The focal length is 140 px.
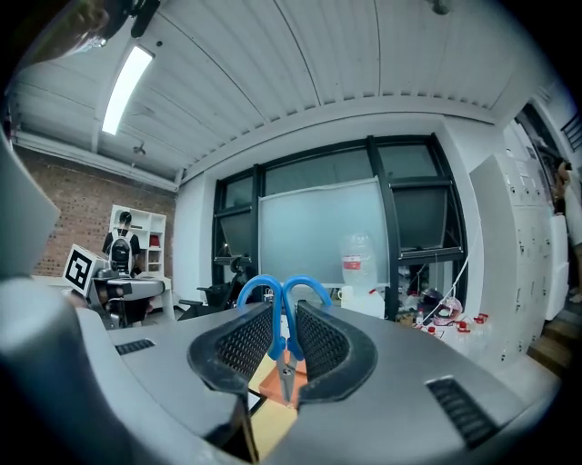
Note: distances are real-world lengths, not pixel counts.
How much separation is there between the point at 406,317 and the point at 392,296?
0.258 meters

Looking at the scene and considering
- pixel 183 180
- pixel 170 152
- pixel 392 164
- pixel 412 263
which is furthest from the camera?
pixel 183 180

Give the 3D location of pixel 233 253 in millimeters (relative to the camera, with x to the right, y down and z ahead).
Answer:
(-933, 321, 2254)

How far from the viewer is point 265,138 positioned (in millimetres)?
1601

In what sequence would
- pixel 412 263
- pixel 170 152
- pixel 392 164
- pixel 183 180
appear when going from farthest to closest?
pixel 183 180 → pixel 170 152 → pixel 392 164 → pixel 412 263

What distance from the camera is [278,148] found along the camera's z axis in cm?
169.3

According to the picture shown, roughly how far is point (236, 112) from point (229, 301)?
2.237 m

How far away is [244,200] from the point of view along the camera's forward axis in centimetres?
222.8

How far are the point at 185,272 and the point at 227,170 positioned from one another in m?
1.956

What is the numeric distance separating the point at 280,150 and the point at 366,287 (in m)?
1.901

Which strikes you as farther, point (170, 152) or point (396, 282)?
point (170, 152)

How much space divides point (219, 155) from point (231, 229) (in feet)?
4.072

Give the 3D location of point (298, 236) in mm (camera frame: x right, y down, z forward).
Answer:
(136, 19, 1727)

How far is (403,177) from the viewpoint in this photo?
1213 mm

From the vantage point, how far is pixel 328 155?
1741mm

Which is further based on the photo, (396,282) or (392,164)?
(392,164)

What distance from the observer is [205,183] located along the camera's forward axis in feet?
6.970

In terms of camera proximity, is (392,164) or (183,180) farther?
(183,180)

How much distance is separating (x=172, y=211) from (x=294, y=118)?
2.937 m

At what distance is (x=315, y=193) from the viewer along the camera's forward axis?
1695 mm

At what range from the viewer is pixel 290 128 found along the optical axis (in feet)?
4.808

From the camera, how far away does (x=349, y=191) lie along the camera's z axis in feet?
5.021

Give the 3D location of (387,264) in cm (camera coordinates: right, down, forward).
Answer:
(108.2, 32.2, 128.5)
